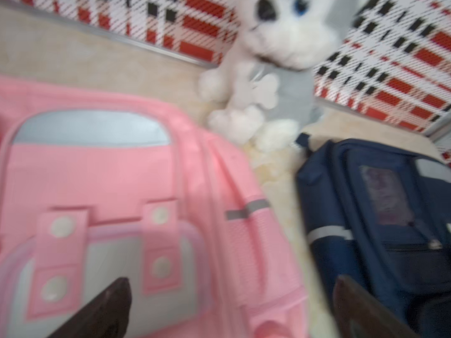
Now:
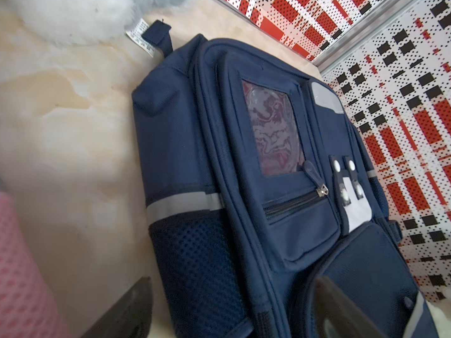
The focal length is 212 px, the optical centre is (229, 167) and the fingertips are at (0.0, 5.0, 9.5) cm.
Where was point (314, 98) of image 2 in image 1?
[421, 171]
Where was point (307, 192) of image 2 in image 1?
[419, 243]
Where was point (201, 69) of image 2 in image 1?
[334, 160]
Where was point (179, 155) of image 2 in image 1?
[327, 206]
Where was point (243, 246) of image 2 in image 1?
[368, 264]
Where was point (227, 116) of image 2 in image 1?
[353, 187]
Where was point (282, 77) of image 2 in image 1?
[390, 157]
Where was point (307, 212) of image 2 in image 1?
[419, 257]
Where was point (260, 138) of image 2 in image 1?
[375, 201]
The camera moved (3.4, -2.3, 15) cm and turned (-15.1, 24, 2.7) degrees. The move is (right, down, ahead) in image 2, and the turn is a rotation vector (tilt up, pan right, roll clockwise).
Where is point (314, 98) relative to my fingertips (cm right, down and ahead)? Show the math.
In image 1: (421, 171)
Lens distortion: small, but non-square pixels can throw off triangulation
Estimated depth ≈ 26.0 cm
Right of the camera ≈ 10.5 cm
Down from the camera ≈ -7.9 cm
Offset = (right, down, depth) − fingertips = (10.5, -7.9, 26.0) − (0.0, 5.0, 9.5) = (10.5, -12.9, 16.5) cm
Would the fingertips close on that exact spot? no
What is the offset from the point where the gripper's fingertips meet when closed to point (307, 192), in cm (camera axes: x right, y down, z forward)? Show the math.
In image 1: (419, 243)
Lens distortion: small, but non-square pixels can throw off triangulation
Estimated depth ≈ 20.2 cm
Right of the camera ≈ 7.5 cm
Down from the camera ≈ 2.2 cm
Offset = (right, down, depth) − fingertips = (7.5, 2.2, 20.2) − (0.0, 5.0, 9.5) = (7.5, -2.8, 10.7) cm
Would the fingertips close on that exact spot? no
